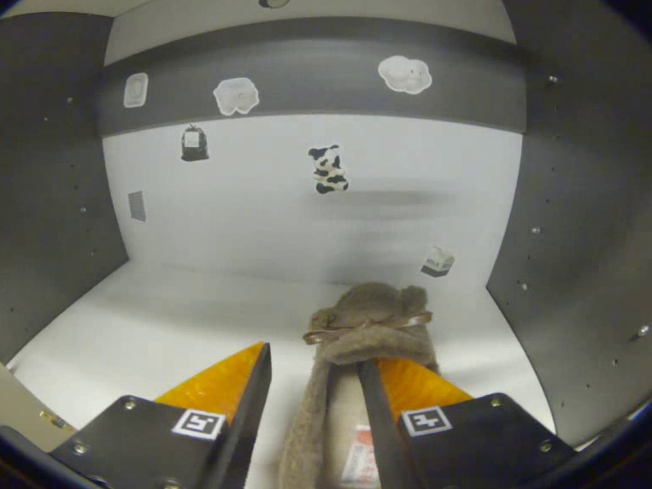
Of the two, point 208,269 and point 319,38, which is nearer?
point 319,38

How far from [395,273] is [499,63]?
0.291 m

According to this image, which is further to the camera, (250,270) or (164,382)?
(250,270)

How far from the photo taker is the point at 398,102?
0.215 m

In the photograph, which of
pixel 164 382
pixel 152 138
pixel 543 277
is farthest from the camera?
pixel 152 138

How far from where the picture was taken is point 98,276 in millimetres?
272

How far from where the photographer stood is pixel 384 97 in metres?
0.214

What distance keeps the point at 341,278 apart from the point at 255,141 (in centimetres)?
19.3

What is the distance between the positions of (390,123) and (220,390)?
25.9 centimetres

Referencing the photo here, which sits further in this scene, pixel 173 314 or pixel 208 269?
pixel 208 269

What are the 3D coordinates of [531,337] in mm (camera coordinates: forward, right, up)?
(195, 197, -103)

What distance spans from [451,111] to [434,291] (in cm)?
22.8

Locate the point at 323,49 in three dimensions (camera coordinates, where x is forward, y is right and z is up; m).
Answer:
(0.194, 0.000, 0.204)

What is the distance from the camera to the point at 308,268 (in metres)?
0.311

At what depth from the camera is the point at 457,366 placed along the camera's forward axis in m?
0.204

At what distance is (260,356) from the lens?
12.9cm

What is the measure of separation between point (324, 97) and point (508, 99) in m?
0.191

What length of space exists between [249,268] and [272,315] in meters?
0.081

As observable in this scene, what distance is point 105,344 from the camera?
18.7 centimetres

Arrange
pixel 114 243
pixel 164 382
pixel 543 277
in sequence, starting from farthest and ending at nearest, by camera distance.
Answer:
1. pixel 114 243
2. pixel 543 277
3. pixel 164 382

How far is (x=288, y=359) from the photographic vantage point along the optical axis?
8.47 inches

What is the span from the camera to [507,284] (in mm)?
258

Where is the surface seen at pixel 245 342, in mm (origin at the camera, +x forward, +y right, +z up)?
(228, -72, -102)
